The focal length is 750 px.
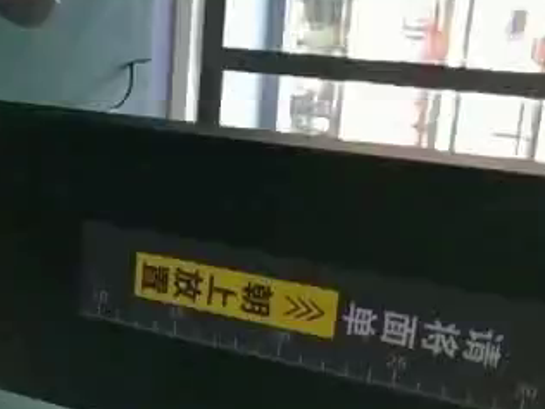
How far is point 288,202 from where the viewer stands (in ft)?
0.983

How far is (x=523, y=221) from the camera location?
28.3 centimetres

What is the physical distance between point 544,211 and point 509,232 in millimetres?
13

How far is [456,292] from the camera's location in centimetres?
29.2

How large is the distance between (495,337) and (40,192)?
190mm

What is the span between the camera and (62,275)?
0.323 metres

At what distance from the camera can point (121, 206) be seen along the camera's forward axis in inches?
12.33

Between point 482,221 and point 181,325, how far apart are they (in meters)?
0.124

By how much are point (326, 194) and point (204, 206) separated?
0.049 m

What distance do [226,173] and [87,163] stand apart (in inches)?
2.42

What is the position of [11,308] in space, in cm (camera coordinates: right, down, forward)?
(-11.9, 4.8, 33.1)

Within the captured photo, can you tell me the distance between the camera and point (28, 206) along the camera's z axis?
321 mm

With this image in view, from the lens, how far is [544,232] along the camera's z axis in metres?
0.283

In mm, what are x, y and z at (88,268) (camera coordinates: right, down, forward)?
(-80, 28, 320)

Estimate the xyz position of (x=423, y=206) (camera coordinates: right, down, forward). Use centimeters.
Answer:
(5.3, 0.0, 28.9)

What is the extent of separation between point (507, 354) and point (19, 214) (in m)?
0.204

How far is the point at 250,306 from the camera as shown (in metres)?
0.309

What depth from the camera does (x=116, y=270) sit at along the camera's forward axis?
12.52 inches
